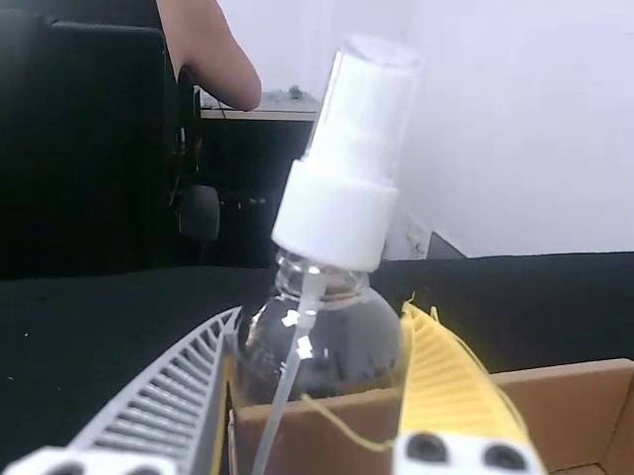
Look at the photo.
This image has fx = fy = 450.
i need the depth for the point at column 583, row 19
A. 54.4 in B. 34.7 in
B
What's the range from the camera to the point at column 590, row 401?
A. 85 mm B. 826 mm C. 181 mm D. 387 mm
C
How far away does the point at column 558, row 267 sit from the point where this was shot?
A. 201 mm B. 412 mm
B
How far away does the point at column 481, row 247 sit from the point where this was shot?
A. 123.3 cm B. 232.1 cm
A
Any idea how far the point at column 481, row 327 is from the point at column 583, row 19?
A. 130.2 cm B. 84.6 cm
B
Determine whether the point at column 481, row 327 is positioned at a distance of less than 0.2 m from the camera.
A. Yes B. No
B
